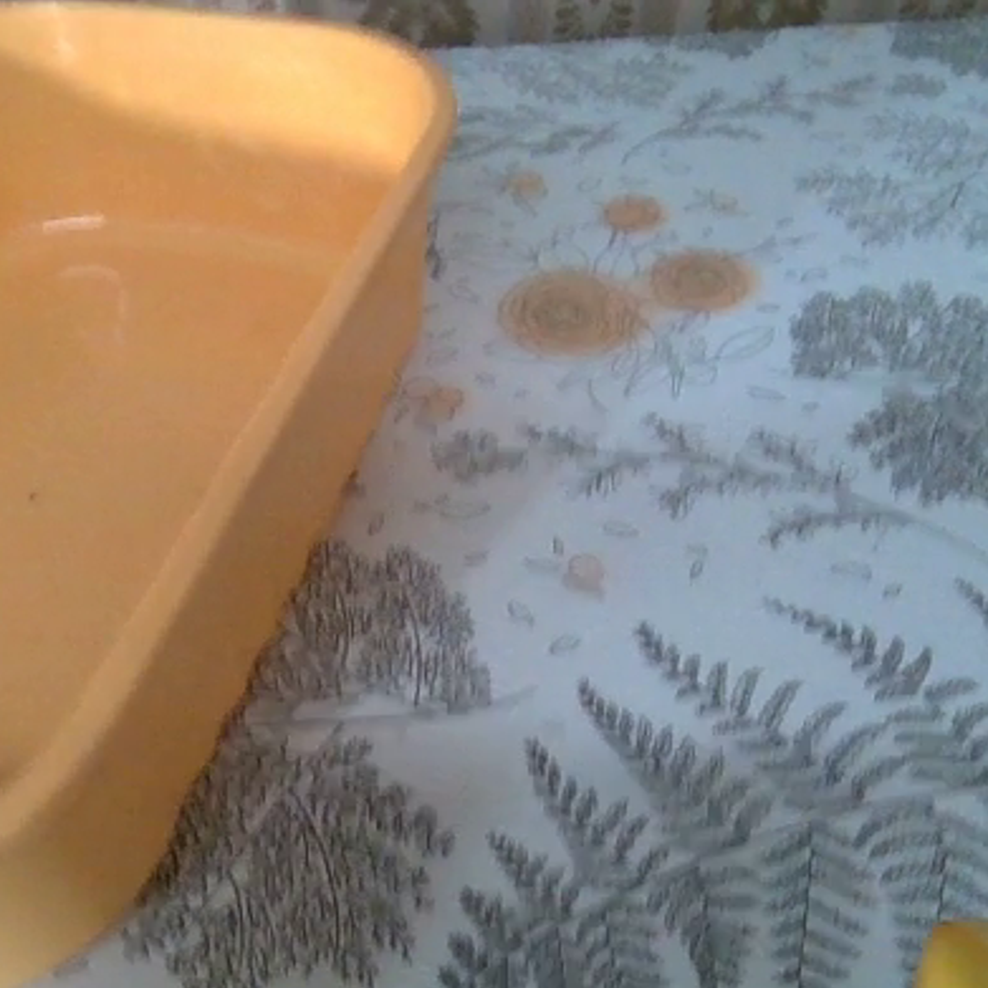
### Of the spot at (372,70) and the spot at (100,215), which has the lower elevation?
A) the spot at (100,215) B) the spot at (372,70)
A) the spot at (100,215)

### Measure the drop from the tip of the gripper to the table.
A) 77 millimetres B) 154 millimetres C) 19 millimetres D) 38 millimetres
A) 77 millimetres

